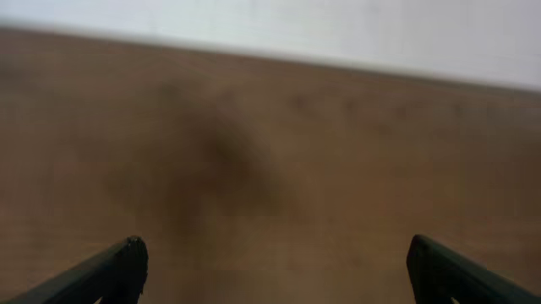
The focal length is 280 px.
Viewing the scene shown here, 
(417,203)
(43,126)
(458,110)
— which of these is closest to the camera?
(43,126)

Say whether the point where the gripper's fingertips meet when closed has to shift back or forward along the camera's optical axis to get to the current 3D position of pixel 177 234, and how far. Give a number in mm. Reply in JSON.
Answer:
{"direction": "forward", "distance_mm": 211}

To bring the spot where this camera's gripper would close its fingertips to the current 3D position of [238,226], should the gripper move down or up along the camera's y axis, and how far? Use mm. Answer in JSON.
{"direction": "down", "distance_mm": 54}

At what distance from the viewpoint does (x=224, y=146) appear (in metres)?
0.38

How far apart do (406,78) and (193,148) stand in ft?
1.45

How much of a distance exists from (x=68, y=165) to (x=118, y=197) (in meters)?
0.07

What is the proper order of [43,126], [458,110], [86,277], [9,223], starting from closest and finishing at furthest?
[86,277] < [9,223] < [43,126] < [458,110]

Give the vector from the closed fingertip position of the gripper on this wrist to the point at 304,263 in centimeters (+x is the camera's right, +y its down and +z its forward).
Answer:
(3.9, 9.8, 22.8)

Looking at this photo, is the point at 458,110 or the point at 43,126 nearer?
the point at 43,126

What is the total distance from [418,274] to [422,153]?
423 mm

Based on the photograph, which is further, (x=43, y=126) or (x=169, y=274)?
(x=43, y=126)

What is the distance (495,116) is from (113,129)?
0.69 meters

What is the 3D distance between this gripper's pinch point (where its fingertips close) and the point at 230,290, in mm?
230

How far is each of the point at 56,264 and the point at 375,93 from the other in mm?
515

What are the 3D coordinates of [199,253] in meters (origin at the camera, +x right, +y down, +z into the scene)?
(-0.081, 0.111, 0.301)

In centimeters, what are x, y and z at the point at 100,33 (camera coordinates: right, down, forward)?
(-26.4, -18.3, 41.6)

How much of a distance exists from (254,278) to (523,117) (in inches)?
25.90

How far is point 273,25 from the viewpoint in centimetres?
43.0

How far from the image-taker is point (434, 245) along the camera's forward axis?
0.269ft

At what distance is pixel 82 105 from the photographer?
1.164ft

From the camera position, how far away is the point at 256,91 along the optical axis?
43.7cm

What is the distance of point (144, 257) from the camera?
95mm

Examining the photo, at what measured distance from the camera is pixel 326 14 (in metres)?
0.42

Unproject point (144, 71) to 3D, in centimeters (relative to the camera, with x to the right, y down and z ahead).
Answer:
(-19.0, -12.1, 40.5)

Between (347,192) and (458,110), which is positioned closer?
(347,192)

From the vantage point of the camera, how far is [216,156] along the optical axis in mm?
364

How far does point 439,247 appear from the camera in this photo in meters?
0.08
